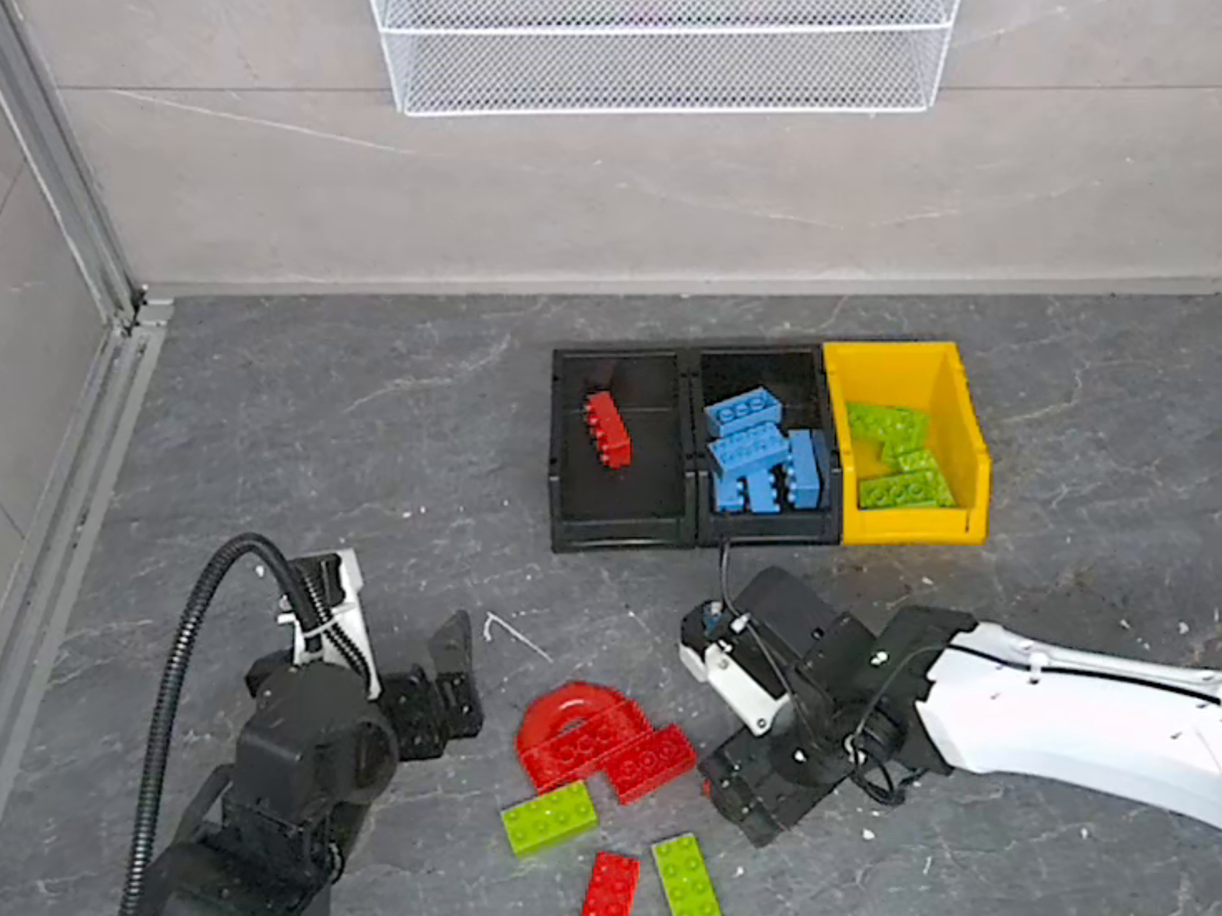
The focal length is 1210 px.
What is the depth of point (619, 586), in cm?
101.8
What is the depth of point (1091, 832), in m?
0.886
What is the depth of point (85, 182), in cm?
114.9
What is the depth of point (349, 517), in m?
1.061
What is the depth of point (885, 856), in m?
0.875
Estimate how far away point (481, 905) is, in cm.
84.9
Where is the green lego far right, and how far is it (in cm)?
(891, 433), 109.4 cm
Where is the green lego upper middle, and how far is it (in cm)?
(910, 481), 105.5 cm
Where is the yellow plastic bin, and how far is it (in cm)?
(911, 439), 110.6 cm
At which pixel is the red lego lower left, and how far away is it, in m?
(609, 900), 0.837 m
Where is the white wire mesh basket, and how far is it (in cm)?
(461, 24), 95.6 cm
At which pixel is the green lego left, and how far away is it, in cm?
(554, 817), 87.4 cm
